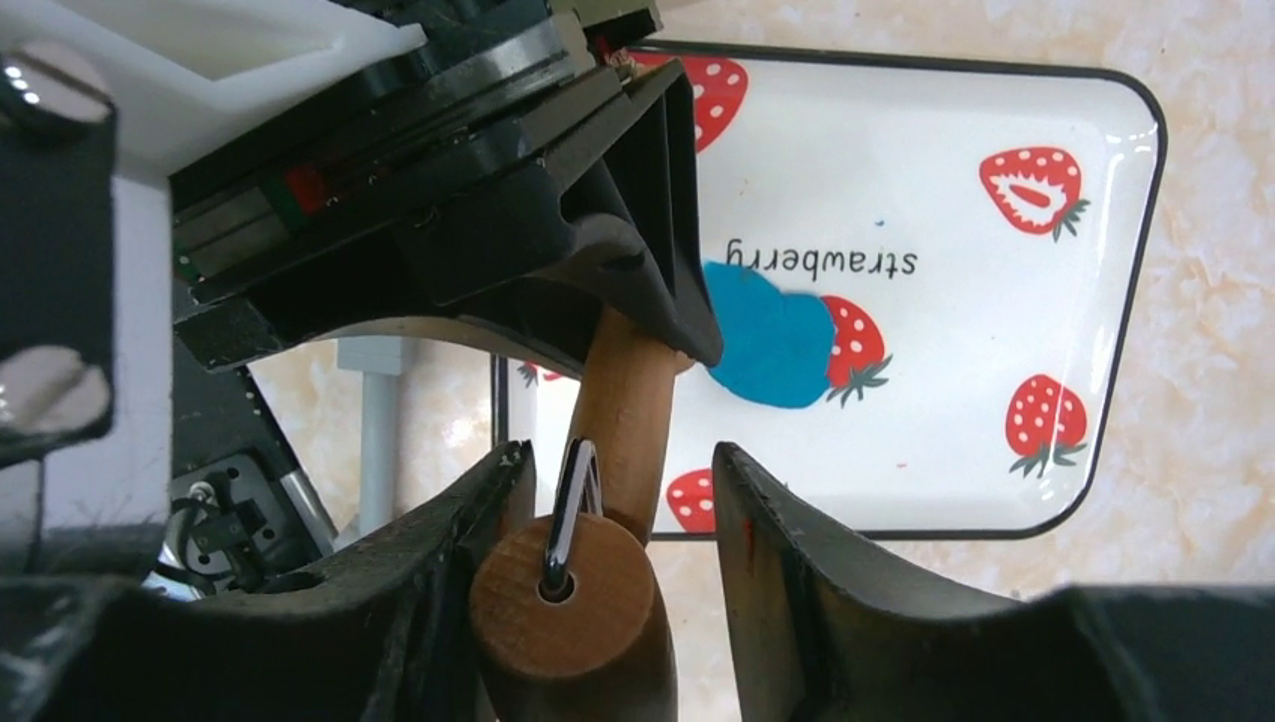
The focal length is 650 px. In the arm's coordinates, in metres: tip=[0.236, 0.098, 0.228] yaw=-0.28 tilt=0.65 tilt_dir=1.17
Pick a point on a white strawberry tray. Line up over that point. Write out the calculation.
White strawberry tray: pixel (963, 378)
Where the gripper would land: (620, 455)
Offset right in the image: about 0.218 m
Offset up in the image: about -0.037 m (as if seen from straight overhead; perspective puts the point's pixel above the landing spot)
Image right, in the arm's axes = (cos(yaw), sin(yaw)) = (cos(-0.28), sin(-0.28)) = (0.961, -0.276)
Image up, in the arm's axes = (-sin(yaw), cos(yaw)) = (0.276, 0.961)
Move = offset right * image right + offset up * image up = 0.218 * (0.961, -0.276) + (-0.037) * (0.276, 0.961) = (0.199, -0.096) m
New position = tip + move = (0.236, 0.098) + (0.199, -0.096) = (0.435, 0.002) m
Length of the move = sqrt(0.199^2 + (-0.096)^2) = 0.221 m
Lined up before moving (within 0.02 m)? 0.221 >= 0.02, so no
